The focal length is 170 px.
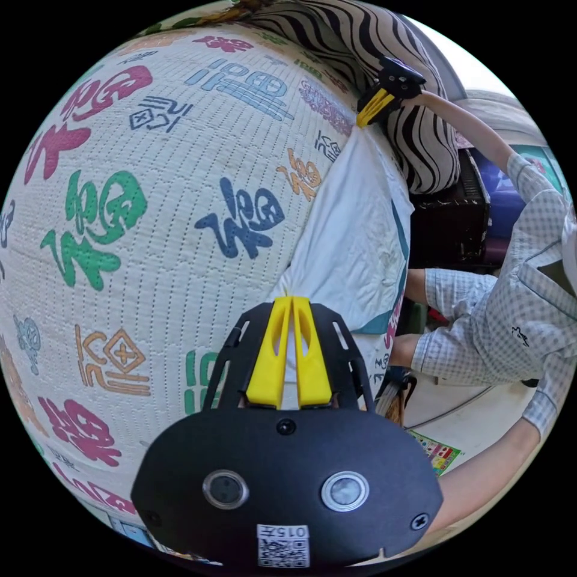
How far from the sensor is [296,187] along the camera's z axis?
0.170 metres

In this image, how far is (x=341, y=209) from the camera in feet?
0.730

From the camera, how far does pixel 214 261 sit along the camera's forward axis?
0.420ft

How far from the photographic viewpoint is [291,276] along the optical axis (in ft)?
0.573

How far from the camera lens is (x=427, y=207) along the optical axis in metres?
0.540

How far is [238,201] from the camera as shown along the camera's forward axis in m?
0.133

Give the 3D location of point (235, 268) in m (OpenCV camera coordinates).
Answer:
(-0.049, -0.023, 0.139)

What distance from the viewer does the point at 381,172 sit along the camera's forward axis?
315 mm

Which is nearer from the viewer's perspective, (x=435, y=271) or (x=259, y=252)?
(x=259, y=252)

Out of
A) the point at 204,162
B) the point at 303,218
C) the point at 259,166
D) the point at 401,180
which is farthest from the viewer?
the point at 401,180

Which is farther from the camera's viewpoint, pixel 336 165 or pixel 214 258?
pixel 336 165

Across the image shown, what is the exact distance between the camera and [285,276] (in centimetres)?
17.1

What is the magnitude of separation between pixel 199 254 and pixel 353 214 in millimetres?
231

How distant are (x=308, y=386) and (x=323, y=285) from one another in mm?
157

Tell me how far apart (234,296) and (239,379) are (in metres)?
0.088

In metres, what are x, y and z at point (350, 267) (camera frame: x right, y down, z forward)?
(0.089, -0.041, 0.246)

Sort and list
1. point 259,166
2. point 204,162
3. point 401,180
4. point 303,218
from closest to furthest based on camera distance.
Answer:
point 204,162
point 259,166
point 303,218
point 401,180

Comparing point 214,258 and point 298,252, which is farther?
point 298,252

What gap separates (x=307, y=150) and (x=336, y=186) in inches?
2.64

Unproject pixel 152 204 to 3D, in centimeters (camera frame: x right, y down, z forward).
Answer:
(-10.7, -6.9, 9.1)

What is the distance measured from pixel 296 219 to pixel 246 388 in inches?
6.52

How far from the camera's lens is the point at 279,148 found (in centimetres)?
15.1

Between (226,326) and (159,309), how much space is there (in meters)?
0.059
